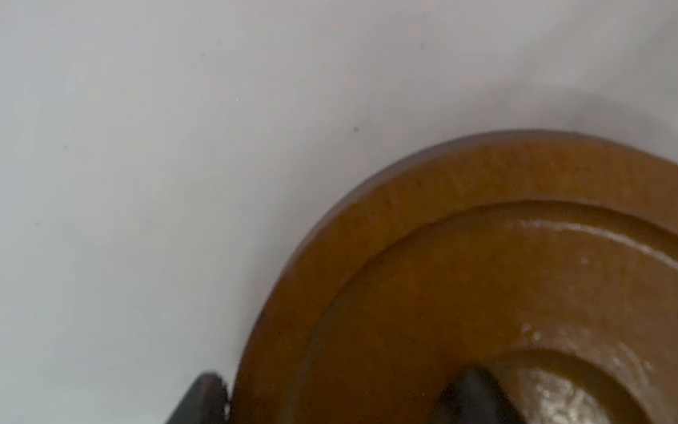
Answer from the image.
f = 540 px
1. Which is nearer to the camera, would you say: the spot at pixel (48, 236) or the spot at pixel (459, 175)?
the spot at pixel (459, 175)
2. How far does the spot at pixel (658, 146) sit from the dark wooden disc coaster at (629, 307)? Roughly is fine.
around 27 millimeters
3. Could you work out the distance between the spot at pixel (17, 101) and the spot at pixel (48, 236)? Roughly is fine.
around 26 millimeters
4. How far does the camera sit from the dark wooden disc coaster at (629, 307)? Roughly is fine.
around 91 millimeters
